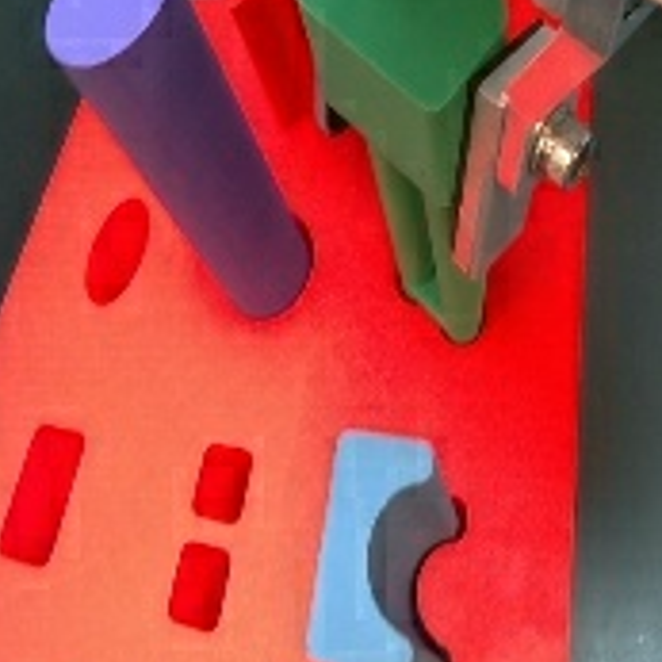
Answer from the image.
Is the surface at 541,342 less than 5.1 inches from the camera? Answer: nope
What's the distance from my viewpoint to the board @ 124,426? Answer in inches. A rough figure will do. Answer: around 9 inches
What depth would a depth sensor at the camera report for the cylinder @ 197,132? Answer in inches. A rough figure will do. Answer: around 6 inches
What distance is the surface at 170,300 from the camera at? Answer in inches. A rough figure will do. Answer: around 9 inches
